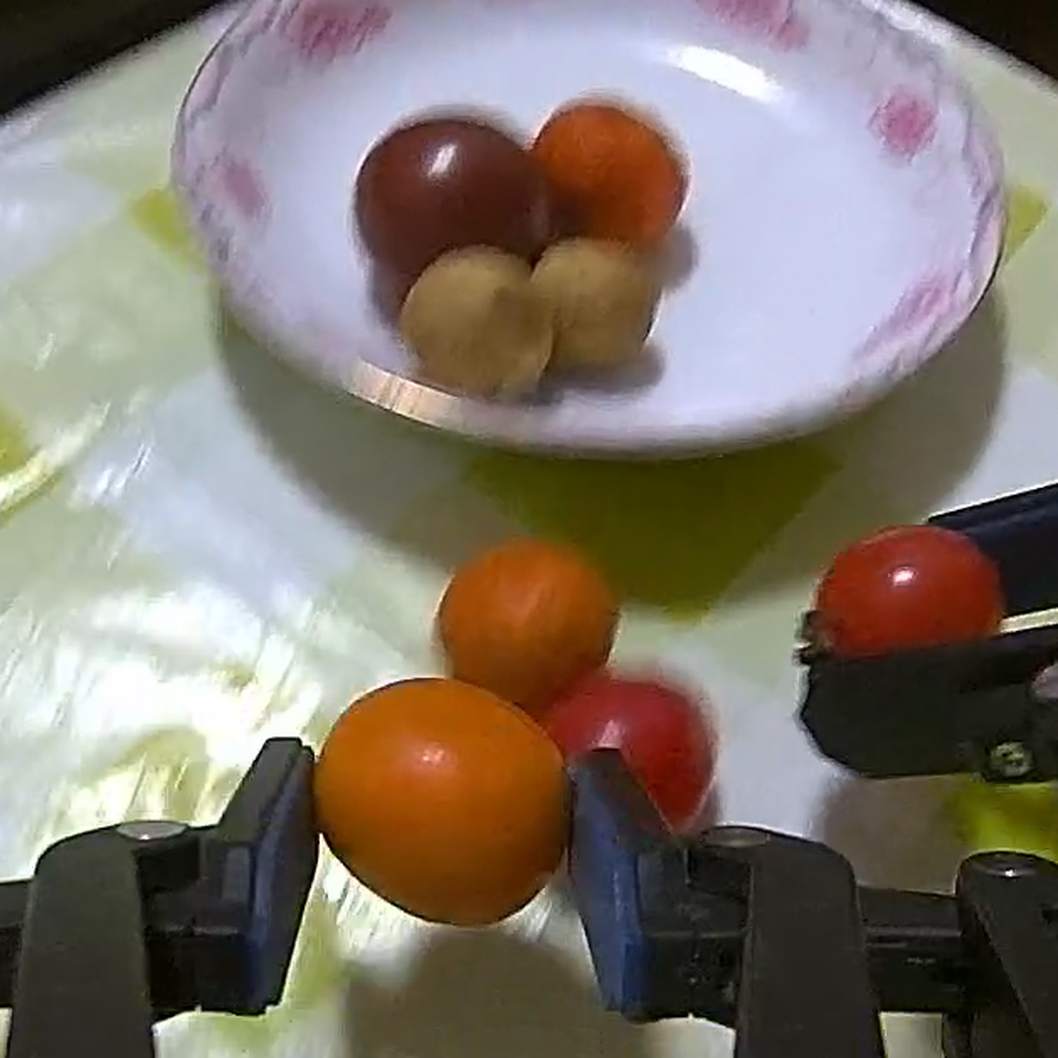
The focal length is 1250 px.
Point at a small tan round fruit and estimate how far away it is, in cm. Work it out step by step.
Pixel: (473, 320)
Opposite edges: (399, 322), (552, 322)
Size in pixels = 552 - 399 = 153 px
Physical size ≈ 2.9 cm
Distance from the camera = focal length * physical size / size in pixels = 1250 * 2.9 / 153 = 23.7 cm
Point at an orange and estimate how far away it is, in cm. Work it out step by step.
Pixel: (444, 798)
Opposite edges: (330, 735), (558, 865)
Size in pixels = sqrt((558 - 330)^2 + (865 - 735)^2) = 262 px
Physical size ≈ 3.2 cm
Distance from the camera = focal length * physical size / size in pixels = 1250 * 3.2 / 262 = 15.3 cm
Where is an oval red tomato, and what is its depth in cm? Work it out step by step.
Pixel: (631, 714)
Opposite edges: (573, 688), (712, 780)
Size in pixels = sqrt((712 - 573)^2 + (780 - 688)^2) = 167 px
Physical size ≈ 2.7 cm
Distance from the camera = focal length * physical size / size in pixels = 1250 * 2.7 / 167 = 20.2 cm
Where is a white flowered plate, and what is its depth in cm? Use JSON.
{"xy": [836, 243], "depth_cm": 28.1}
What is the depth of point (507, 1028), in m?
0.186
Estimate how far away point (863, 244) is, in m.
0.278
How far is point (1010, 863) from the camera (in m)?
0.097
